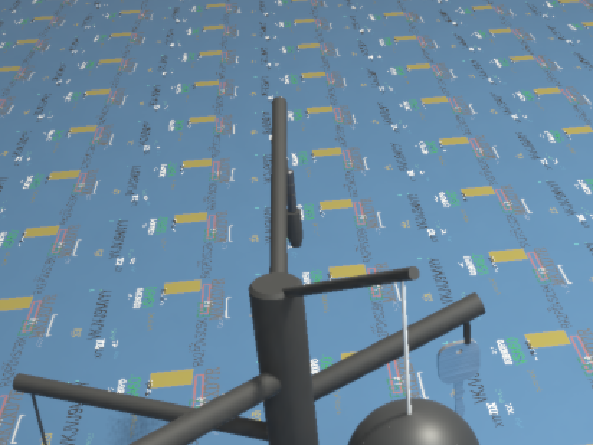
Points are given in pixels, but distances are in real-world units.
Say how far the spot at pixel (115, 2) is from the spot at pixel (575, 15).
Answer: 88.3cm
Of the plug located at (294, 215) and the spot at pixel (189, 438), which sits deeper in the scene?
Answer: the plug located at (294, 215)
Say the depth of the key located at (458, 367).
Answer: 59.9cm
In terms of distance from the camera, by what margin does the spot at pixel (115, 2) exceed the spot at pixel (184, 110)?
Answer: 61.4cm
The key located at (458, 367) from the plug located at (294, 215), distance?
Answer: 17.6cm
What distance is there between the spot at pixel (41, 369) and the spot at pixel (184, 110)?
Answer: 65.0cm
